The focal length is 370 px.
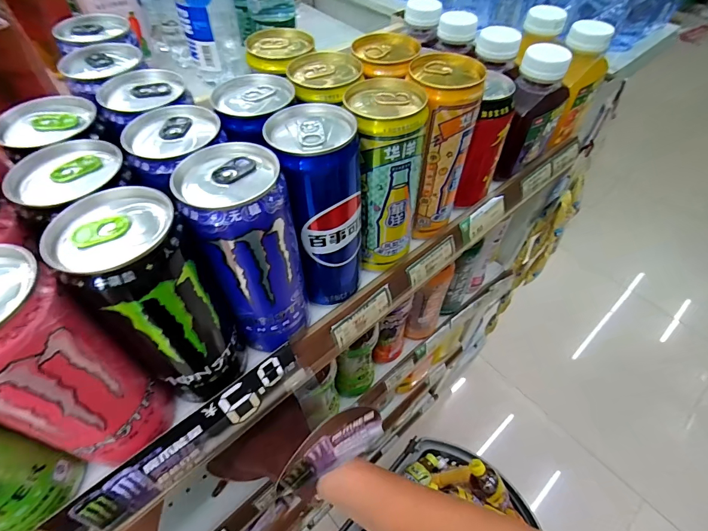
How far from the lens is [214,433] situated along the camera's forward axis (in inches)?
10.14

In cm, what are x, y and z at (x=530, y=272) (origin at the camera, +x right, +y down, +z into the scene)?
(38.2, 1.5, 81.1)

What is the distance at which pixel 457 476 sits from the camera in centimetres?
89.6

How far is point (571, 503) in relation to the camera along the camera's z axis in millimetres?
1725

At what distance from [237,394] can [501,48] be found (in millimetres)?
390

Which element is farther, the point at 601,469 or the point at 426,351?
the point at 601,469

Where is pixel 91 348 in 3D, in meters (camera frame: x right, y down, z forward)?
(-0.123, 0.039, 0.175)

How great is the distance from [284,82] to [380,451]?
1178 millimetres

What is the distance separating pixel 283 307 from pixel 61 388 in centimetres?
11.7

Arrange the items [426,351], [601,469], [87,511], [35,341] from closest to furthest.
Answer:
1. [35,341]
2. [87,511]
3. [426,351]
4. [601,469]

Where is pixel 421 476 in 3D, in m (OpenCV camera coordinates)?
(0.162, 0.503, 0.891)

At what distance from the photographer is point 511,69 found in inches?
14.81

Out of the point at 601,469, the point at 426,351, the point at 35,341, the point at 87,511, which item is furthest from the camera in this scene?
the point at 601,469

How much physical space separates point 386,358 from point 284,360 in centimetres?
30.2

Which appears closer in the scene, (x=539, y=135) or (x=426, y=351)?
(x=539, y=135)

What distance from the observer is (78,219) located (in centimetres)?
16.6

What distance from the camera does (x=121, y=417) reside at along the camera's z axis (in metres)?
0.203

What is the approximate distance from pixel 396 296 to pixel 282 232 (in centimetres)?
16.3

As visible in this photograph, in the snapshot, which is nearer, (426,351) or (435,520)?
(435,520)

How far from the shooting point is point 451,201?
13.13 inches

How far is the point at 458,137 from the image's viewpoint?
0.885 ft

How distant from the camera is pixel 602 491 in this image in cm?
153.5

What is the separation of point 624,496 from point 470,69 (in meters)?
1.827
